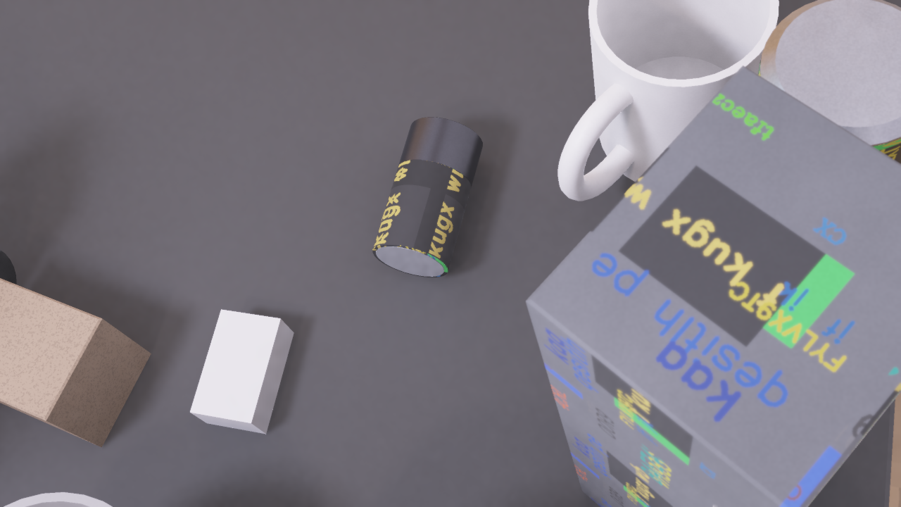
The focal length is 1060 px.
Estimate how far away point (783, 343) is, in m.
0.205
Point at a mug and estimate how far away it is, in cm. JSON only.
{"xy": [650, 99], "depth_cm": 39.0}
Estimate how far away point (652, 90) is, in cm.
38.3
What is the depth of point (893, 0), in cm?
47.2
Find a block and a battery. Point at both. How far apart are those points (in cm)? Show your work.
Block: pixel (243, 371), depth: about 43.5 cm
Battery: pixel (428, 197), depth: about 43.6 cm
Gap in the image plane: about 10.5 cm
Depth gap = 43.6 - 43.5 = 0.1 cm
Distance = sqrt(gap in the image plane^2 + depth gap^2) = sqrt(10.5^2 + 0.1^2) = 10.5 cm
